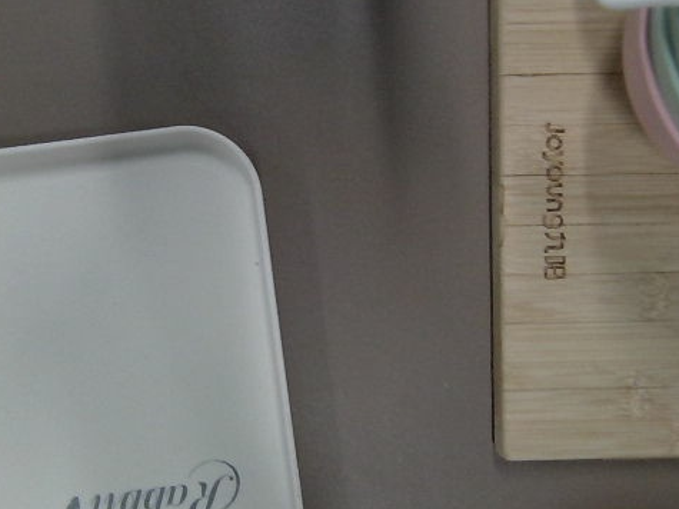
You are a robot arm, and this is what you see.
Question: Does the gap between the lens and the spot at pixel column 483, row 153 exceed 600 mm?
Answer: nope

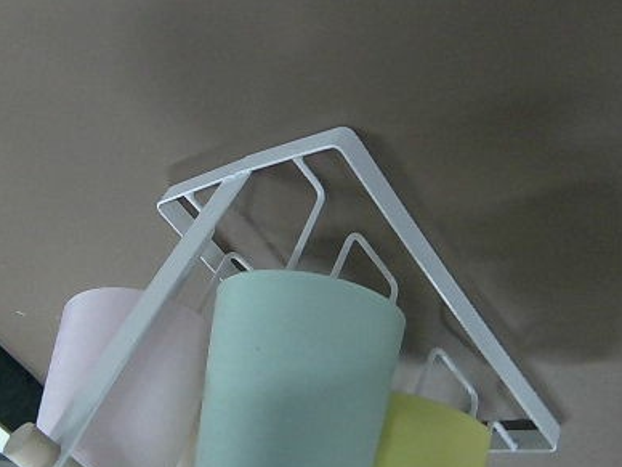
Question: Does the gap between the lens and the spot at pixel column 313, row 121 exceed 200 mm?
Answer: yep

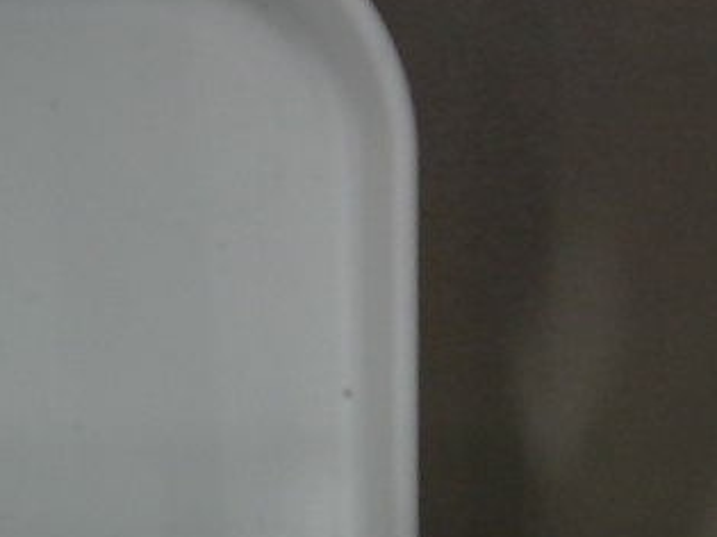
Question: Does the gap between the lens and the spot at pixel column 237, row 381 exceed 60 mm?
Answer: yep

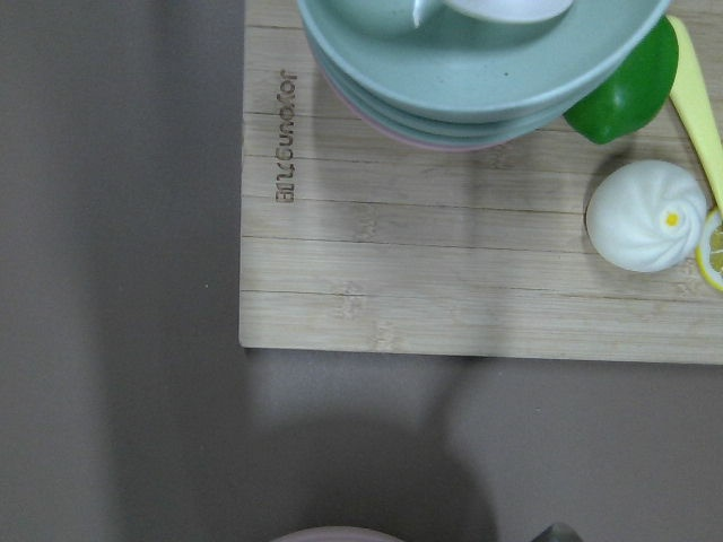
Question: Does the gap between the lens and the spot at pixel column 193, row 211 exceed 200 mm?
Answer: yep

